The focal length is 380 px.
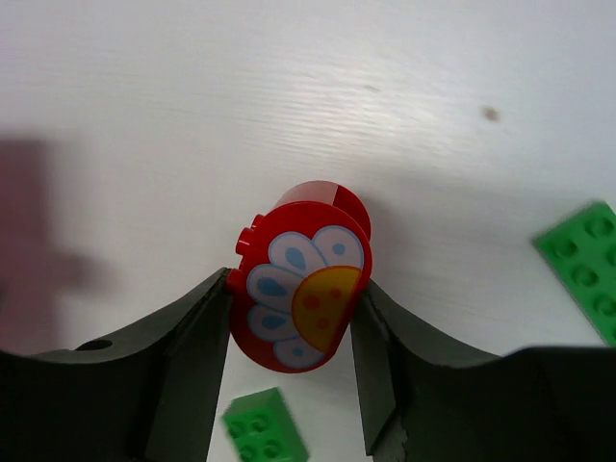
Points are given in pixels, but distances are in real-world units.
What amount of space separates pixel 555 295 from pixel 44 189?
0.285m

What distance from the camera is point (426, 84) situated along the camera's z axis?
0.555 feet

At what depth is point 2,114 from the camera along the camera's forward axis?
22.1 centimetres

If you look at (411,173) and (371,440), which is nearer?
(371,440)

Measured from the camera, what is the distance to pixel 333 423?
8.36 inches

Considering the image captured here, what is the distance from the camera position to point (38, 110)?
0.215 meters

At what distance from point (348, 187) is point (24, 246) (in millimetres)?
209

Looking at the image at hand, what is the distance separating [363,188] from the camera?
0.184 m

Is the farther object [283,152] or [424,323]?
[283,152]

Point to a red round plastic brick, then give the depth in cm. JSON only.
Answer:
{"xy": [297, 279], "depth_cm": 11.9}

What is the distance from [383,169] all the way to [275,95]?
0.064m

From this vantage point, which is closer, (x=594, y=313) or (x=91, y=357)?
(x=91, y=357)

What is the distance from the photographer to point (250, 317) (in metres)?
0.125

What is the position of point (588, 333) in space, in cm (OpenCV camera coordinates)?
(13.1, 4.5, 17.4)

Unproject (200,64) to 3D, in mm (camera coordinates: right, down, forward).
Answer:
(-55, -87, 190)

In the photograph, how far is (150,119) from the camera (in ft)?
0.661

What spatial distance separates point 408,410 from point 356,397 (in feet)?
0.510

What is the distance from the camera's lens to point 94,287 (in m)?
0.231
